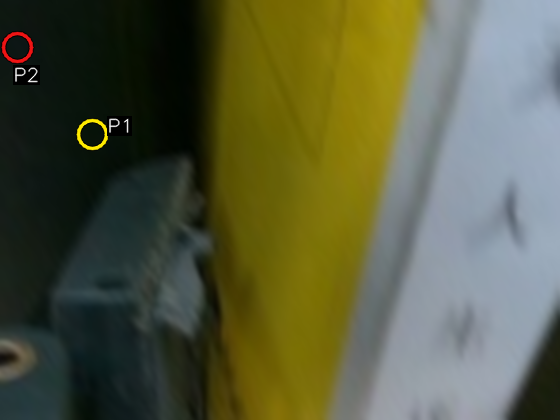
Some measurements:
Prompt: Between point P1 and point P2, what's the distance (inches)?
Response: 0.5 in

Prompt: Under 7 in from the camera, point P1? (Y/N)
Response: Y

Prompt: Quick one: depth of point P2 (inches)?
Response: 3.3 in

